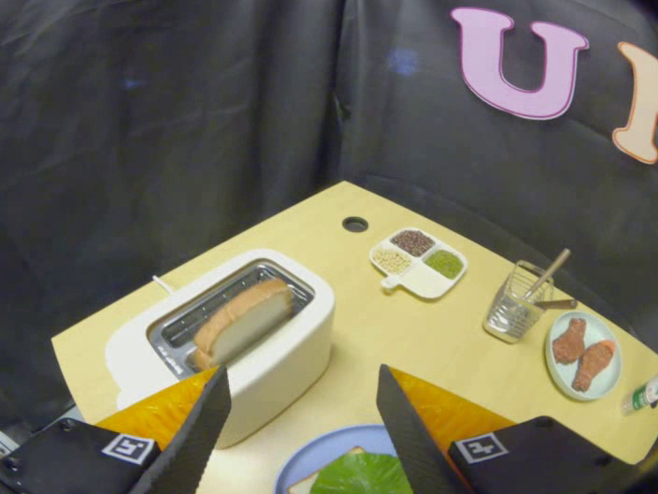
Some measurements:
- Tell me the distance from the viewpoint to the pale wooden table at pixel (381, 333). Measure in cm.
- Somewhere near 42.8 centimetres.
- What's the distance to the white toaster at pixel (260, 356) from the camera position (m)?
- I'd estimate 0.210 metres.
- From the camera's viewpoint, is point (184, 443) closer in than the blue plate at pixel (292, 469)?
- Yep.
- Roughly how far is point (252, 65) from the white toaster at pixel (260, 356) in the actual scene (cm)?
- About 67.8 centimetres, straight-line.
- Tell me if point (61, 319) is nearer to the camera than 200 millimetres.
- Nope.
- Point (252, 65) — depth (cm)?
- About 56.4 centimetres from the camera.
